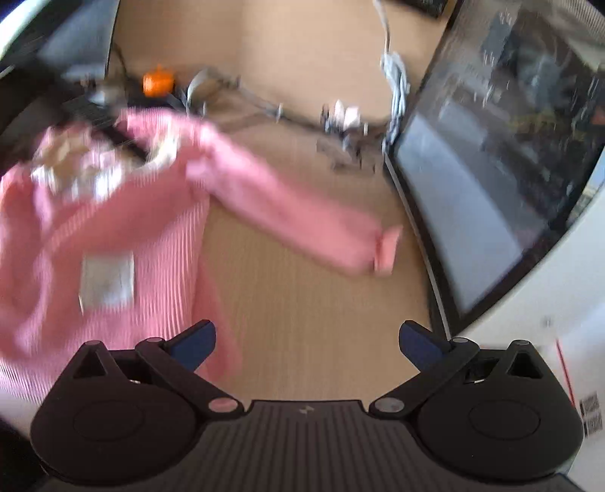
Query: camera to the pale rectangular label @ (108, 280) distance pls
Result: 0.201 metres
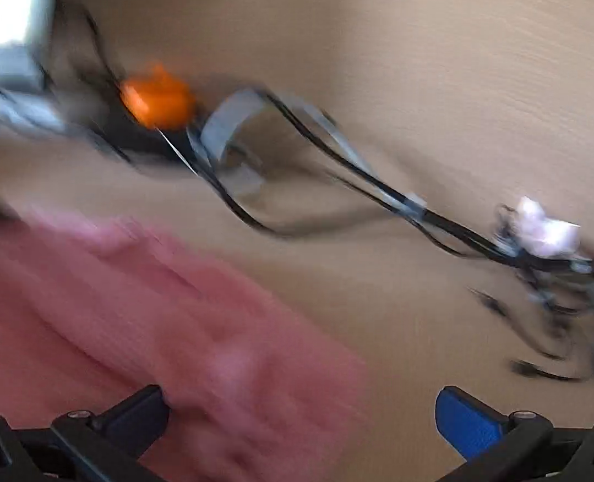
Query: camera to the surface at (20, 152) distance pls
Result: 0.336 metres
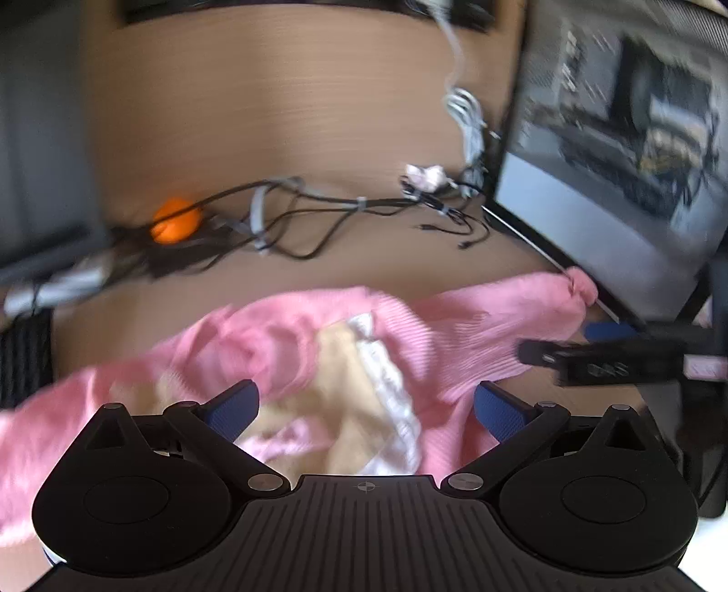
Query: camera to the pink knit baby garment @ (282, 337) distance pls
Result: 0.265 metres
